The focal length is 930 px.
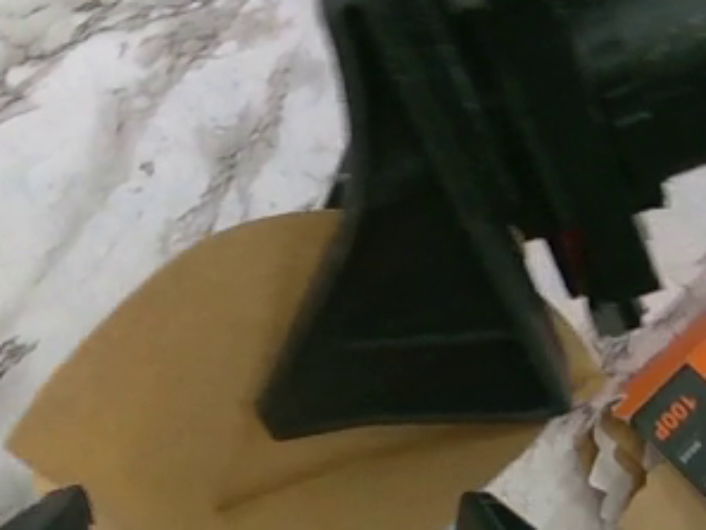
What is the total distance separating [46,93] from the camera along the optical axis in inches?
18.44

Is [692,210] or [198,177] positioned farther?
[692,210]

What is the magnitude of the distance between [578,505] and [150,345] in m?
0.32

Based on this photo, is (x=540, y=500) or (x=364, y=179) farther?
(x=540, y=500)

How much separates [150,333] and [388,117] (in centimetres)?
6.6

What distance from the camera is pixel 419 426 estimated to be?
22.7 cm

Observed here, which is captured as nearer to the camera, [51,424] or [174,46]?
[51,424]

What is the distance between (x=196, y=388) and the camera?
0.679ft

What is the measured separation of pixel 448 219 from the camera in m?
0.19

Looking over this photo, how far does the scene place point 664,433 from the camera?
41.1 cm

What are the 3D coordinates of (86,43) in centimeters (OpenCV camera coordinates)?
(-13.4, -11.0, 48.2)

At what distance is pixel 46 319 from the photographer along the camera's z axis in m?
0.43

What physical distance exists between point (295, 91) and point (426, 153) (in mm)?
331

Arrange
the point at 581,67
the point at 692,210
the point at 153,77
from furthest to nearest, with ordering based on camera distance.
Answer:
the point at 692,210, the point at 153,77, the point at 581,67

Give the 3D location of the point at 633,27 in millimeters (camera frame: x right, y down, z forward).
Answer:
(51, -42, 177)

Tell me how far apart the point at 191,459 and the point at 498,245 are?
87mm

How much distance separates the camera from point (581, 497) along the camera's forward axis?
45.1 centimetres

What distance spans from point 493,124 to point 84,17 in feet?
1.19

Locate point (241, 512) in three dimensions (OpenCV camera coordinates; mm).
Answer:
(-27, 60, 222)

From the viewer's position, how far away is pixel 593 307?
0.642ft

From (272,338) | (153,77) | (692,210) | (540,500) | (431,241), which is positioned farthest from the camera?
(692,210)

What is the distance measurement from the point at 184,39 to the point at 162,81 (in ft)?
0.09

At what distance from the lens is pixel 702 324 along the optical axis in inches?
17.97
